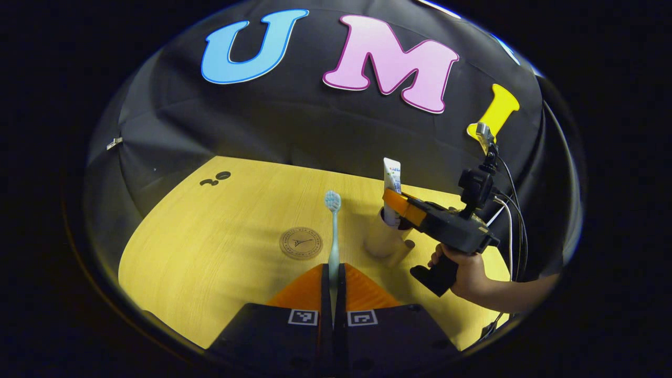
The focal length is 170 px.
> Point 269,221 or point 339,217: which one is farther away from the camera?
Point 339,217
> Please determine how far apart point 269,221 and point 258,302 are.
0.205 meters
> So how far away from us is point 360,307 in this picture?
0.074 meters
> Report the depth value at point 258,302.
0.197 meters
> So how far away from us is point 212,265 in this picture?
0.225 meters
> Find the depth of point 216,118.
0.398 meters
